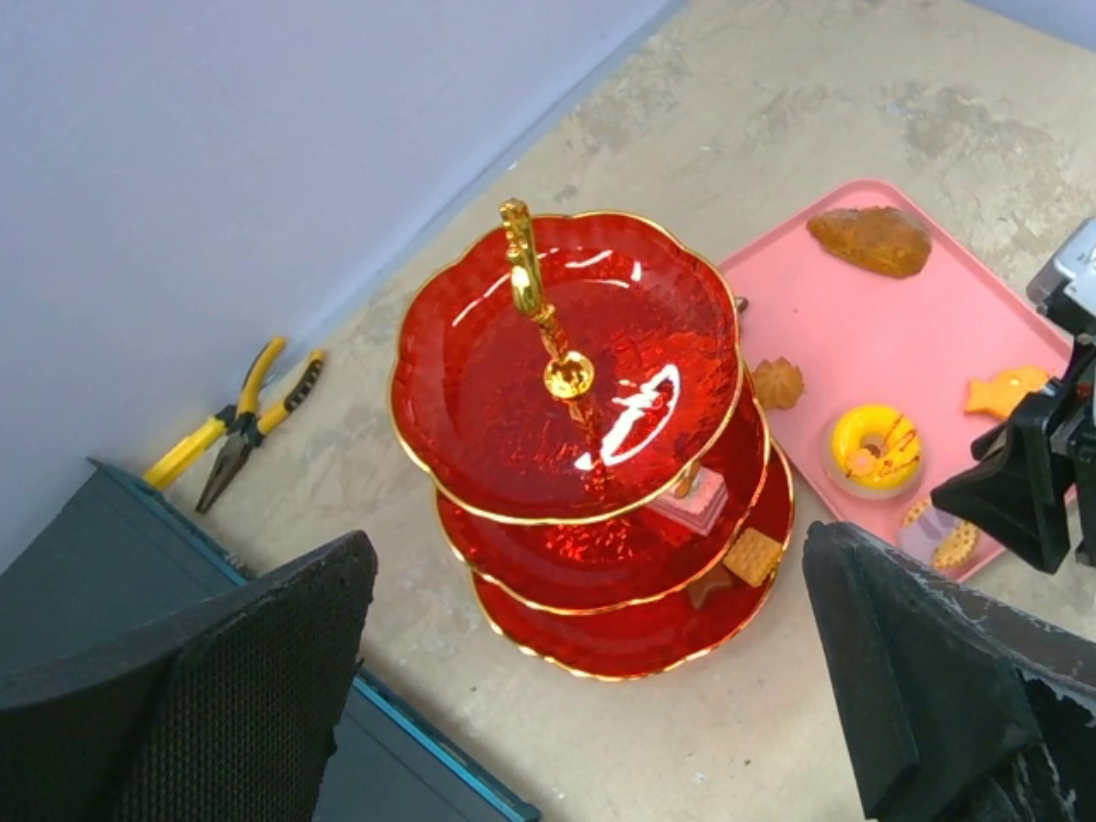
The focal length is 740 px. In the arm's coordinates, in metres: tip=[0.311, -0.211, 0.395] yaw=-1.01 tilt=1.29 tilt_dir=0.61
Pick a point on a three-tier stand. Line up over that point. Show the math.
Three-tier stand: at (571, 393)
Spot straight below the gripper: (713, 707)
Error right in the picture: about -0.047 m
Error up in the picture: about 0.117 m
Picture right, in the arm's axes = (cos(yaw), sin(yaw)) = (cos(-1.01), sin(-1.01)) = (0.532, -0.847)
Picture up, in the arm's axes = (-sin(yaw), cos(yaw)) = (0.847, 0.532)
Move = error right * picture right + error up * picture up = -0.047 * (0.532, -0.847) + 0.117 * (0.847, 0.532) = (0.074, 0.102) m
Target = tip + move = (0.311, -0.211) + (0.074, 0.102) = (0.385, -0.109) m
Length of the move = sqrt(0.074^2 + 0.102^2) = 0.126 m
Lined up before the move (within 0.02 m)? 0.126 >= 0.02, so no
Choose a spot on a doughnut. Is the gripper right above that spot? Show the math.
Doughnut: at (872, 437)
Spot straight below the gripper: (713, 707)
Error right in the picture: about 0.121 m
Error up in the picture: about 0.176 m
Picture right, in the arm's axes = (cos(yaw), sin(yaw)) = (cos(-1.01), sin(-1.01)) = (0.532, -0.847)
Picture up, in the arm's axes = (-sin(yaw), cos(yaw)) = (0.847, 0.532)
Move = error right * picture right + error up * picture up = 0.121 * (0.532, -0.847) + 0.176 * (0.847, 0.532) = (0.213, -0.009) m
Target = tip + move = (0.311, -0.211) + (0.213, -0.009) = (0.524, -0.220) m
Length of the move = sqrt(0.213^2 + (-0.009)^2) = 0.213 m
Lined up (within 0.02 m)? 0.213 >= 0.02, so no
